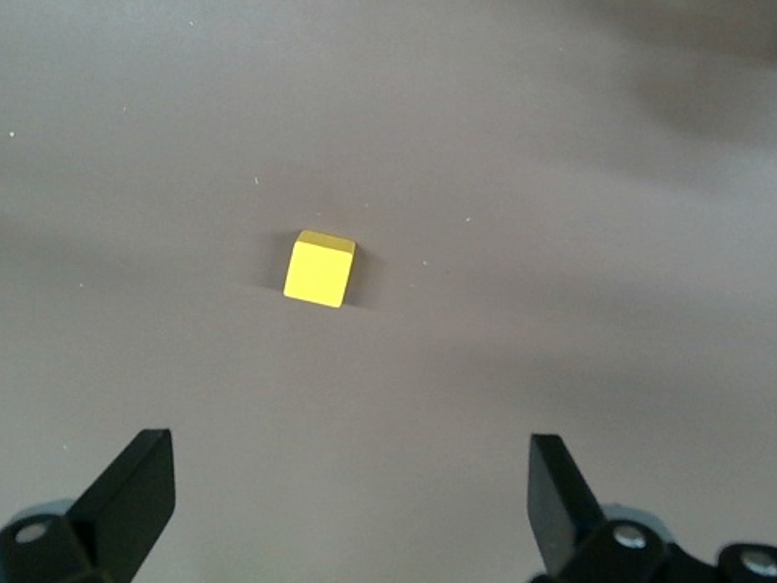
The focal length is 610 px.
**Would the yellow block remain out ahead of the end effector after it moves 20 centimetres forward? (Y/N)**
Y

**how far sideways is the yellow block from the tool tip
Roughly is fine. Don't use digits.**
Left five centimetres

